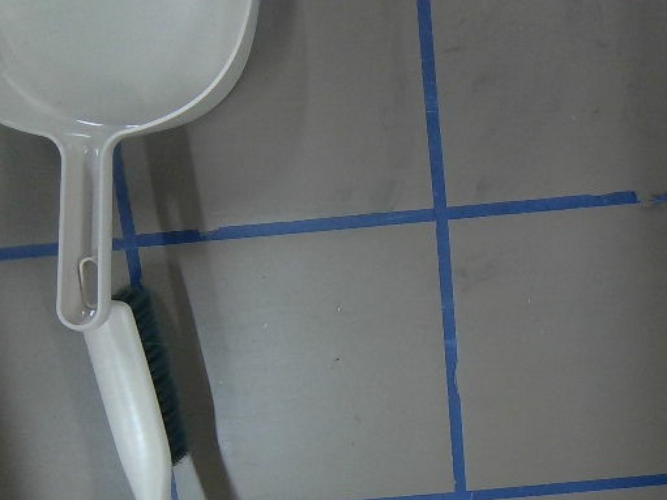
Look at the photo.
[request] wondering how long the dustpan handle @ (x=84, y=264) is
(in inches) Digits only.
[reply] 5.1
